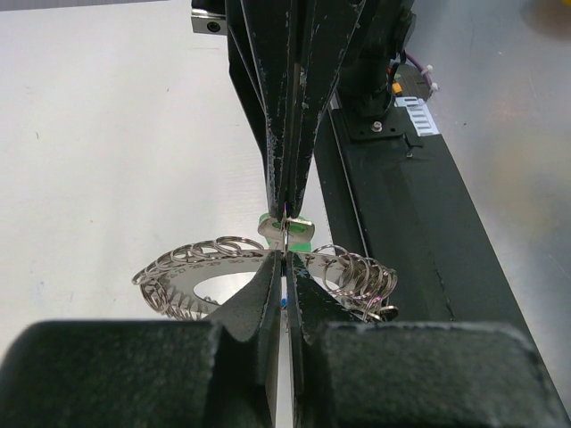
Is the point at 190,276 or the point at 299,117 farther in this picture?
the point at 190,276

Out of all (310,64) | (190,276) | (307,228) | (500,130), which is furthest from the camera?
(500,130)

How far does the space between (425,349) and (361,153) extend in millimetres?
418

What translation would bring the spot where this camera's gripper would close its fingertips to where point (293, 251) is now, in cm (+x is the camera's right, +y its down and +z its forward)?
(0.4, -0.3, 0.6)

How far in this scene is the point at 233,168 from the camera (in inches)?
16.54

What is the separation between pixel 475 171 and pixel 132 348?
0.47 meters

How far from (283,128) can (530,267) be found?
0.36m

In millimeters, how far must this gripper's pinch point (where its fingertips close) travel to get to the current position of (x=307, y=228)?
17

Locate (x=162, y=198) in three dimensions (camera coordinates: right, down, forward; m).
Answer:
(-0.142, -0.024, 0.398)

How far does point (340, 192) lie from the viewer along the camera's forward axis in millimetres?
417

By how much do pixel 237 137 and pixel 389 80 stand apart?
0.699ft

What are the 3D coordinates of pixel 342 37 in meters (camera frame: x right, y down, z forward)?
(0.018, -0.060, 0.114)

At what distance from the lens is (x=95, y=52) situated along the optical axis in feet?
1.70

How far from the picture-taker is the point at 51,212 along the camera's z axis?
387mm

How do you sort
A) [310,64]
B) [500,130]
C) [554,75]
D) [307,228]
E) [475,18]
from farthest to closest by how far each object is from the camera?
[475,18] → [554,75] → [500,130] → [307,228] → [310,64]

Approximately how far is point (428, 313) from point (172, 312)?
25.0 centimetres

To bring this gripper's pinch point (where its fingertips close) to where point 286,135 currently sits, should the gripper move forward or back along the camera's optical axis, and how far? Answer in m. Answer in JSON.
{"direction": "back", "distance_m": 0.022}

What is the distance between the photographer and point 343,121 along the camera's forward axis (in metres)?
0.46

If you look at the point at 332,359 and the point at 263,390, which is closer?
the point at 332,359

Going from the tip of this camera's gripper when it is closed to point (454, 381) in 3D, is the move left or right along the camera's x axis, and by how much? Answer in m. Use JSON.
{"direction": "right", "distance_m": 0.016}

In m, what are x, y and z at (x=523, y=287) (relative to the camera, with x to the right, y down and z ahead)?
(0.242, 0.070, 0.355)

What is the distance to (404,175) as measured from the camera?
417 mm

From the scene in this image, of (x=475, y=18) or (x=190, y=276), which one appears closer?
(x=190, y=276)

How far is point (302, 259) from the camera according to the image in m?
0.16

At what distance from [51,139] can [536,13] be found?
2.518 feet

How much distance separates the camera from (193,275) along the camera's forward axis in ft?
0.59

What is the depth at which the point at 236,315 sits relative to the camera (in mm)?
82
